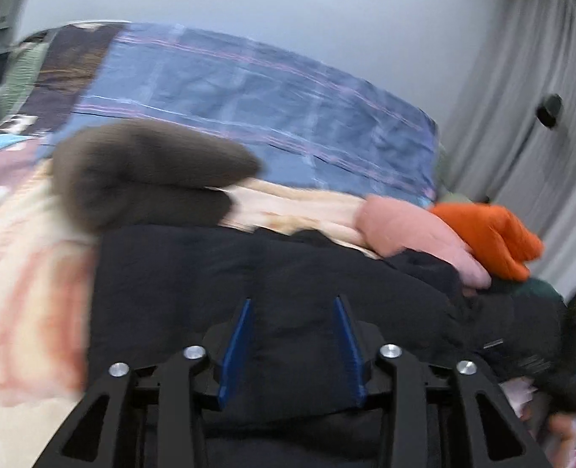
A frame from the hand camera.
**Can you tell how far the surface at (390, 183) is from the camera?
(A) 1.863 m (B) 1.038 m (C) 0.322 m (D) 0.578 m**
B

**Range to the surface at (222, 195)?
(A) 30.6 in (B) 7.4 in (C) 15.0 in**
C

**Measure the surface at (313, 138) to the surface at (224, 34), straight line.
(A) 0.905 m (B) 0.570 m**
B

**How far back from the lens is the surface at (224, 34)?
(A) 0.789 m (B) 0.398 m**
A

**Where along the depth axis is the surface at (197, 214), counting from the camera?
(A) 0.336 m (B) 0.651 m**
A

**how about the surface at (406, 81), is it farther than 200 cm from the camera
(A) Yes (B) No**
B

